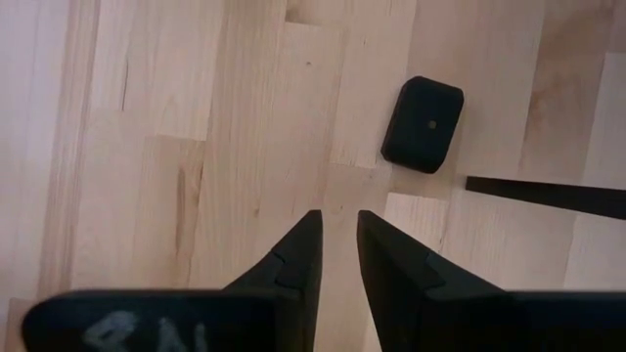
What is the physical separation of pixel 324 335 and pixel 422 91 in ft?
0.649

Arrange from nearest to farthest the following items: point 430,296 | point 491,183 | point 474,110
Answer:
1. point 430,296
2. point 491,183
3. point 474,110

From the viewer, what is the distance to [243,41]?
0.236 m

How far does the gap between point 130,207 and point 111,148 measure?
4.9 centimetres

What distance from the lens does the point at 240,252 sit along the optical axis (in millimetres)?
243

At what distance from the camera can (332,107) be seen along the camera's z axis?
9.32 inches

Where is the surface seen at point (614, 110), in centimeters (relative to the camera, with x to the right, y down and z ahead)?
(22.8, -4.9, 23.4)

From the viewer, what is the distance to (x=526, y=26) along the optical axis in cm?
23.1

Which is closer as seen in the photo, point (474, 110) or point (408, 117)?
point (408, 117)

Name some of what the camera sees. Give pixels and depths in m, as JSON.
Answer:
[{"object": "small black block", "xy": [422, 124], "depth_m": 0.213}]

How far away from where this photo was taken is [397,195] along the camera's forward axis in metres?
0.239

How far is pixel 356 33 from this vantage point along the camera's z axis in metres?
0.234

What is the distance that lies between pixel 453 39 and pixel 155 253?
281 millimetres

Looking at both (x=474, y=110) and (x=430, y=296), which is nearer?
(x=430, y=296)

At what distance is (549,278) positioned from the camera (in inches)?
9.48

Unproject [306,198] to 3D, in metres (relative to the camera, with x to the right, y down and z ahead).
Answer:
(-0.004, 0.017, 0.240)

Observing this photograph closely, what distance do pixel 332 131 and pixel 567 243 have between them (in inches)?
7.95

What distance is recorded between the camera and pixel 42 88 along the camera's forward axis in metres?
0.241
